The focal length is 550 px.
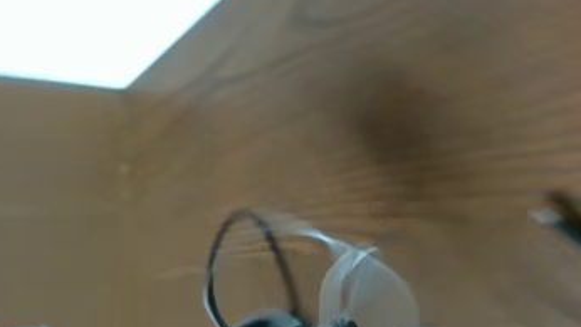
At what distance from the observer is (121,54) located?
871 millimetres

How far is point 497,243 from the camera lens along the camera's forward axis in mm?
390

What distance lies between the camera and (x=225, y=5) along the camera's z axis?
2.337ft

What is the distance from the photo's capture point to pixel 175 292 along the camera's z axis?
80.8 centimetres

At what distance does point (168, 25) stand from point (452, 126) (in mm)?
504

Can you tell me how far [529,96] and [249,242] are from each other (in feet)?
1.24

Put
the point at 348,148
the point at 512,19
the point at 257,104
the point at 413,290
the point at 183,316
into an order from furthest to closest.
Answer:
1. the point at 183,316
2. the point at 257,104
3. the point at 348,148
4. the point at 413,290
5. the point at 512,19

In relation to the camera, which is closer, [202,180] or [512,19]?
[512,19]

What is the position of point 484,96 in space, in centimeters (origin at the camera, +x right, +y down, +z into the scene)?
(14.5, -5.0, 40.3)

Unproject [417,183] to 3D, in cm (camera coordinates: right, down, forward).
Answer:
(10.6, 1.7, 45.1)

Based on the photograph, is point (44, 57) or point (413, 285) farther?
point (44, 57)

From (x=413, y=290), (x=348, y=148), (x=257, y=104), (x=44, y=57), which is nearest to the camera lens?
(x=413, y=290)

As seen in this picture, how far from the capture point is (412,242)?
17.85 inches

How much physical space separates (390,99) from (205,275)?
0.39 m

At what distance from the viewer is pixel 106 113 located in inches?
38.71

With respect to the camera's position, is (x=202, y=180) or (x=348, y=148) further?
(x=202, y=180)

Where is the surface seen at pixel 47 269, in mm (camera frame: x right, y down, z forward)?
(-383, 168, 868)

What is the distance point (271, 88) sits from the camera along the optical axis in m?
0.63

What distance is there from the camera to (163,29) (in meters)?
0.80

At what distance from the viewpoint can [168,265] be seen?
2.730 ft

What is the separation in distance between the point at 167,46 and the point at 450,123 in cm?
55.5

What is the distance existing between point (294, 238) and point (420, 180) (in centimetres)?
18.1

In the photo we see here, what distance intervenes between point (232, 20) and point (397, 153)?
331 millimetres
